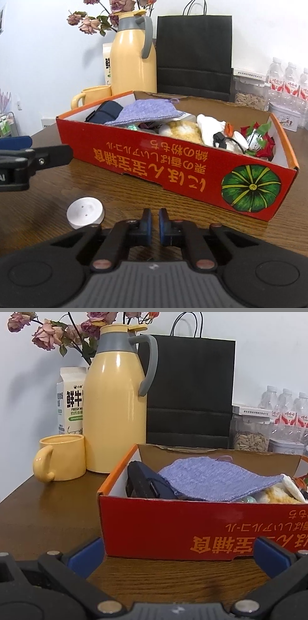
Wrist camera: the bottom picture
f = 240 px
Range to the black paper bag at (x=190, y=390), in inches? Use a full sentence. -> The estimated depth of the black paper bag at (x=190, y=390) from the camera is 22.9 in.
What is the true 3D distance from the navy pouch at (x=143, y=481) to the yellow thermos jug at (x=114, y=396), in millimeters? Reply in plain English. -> Straight-line distance, the navy pouch at (x=143, y=481) to the yellow thermos jug at (x=114, y=396): 240 mm.
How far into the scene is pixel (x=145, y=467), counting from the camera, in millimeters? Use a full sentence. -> The z-distance from the camera to pixel (x=145, y=467) is 314 mm.
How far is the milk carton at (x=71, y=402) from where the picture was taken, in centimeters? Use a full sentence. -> Looking through the camera, the milk carton at (x=71, y=402) is about 51.9 cm away.
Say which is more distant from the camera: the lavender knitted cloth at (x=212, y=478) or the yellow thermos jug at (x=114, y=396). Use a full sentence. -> Of the pair the lavender knitted cloth at (x=212, y=478) and the yellow thermos jug at (x=114, y=396), the one farther out is the yellow thermos jug.
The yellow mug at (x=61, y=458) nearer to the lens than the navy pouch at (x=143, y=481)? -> No.
